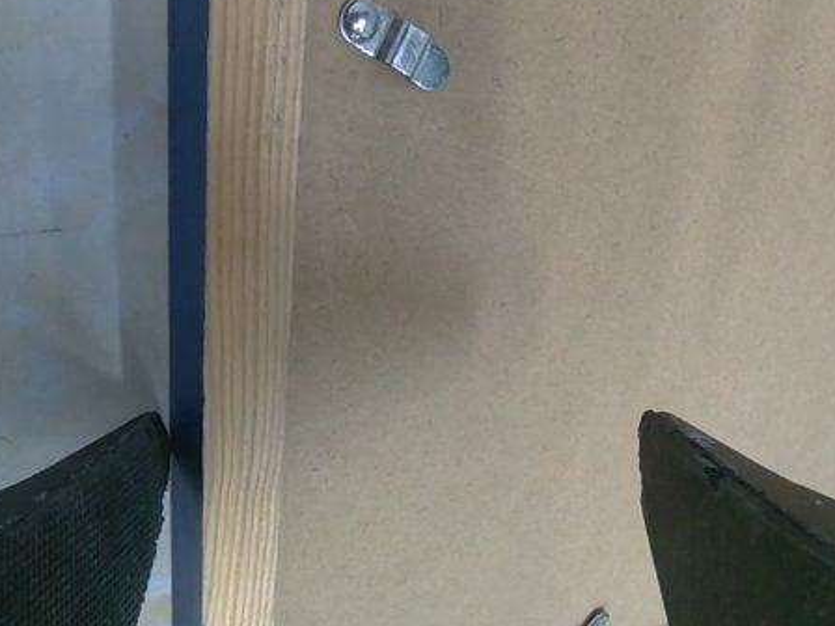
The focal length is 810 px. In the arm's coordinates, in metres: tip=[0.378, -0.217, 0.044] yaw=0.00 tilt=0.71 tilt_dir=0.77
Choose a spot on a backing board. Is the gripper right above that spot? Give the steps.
Backing board: at (748, 194)
Where the gripper would land: (351, 392)
Offset right in the picture ≈ 0.117 m
Offset up in the picture ≈ 0.027 m
Picture right, in the arm's axes = (cos(yaw), sin(yaw)) = (cos(0.00), sin(0.00)) = (1.000, 0.000)
Picture up, in the arm's axes = (-sin(yaw), cos(yaw)) = (0.000, 1.000)
Move = offset right × picture right + offset up × picture up = 0.117 × (1.000, 0.000) + 0.027 × (0.000, 1.000) = (0.117, 0.027) m
New position = tip + move = (0.378, -0.217) + (0.117, 0.027) = (0.495, -0.190) m
Length of the move = √(0.117² + 0.027²) = 0.120 m
Lined up (within 0.02 m)? 0.120 ≥ 0.02, so no
